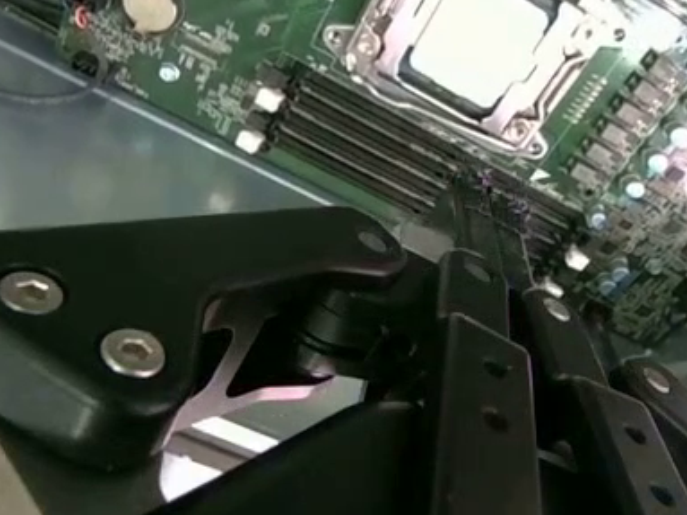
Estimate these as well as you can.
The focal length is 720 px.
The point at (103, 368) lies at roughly 2.8 inches from the camera.
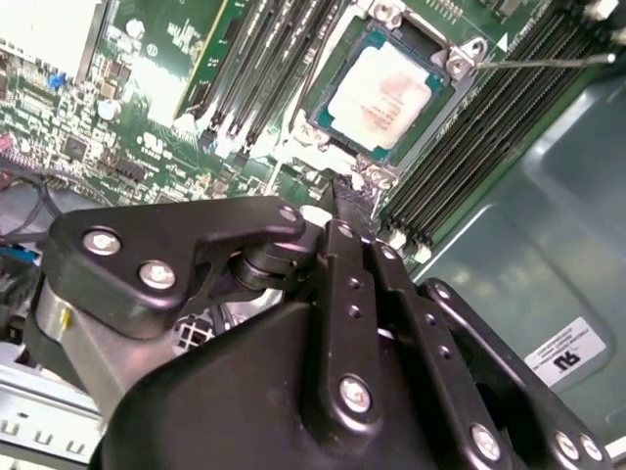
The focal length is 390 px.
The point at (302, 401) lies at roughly 2.5 inches from the camera.
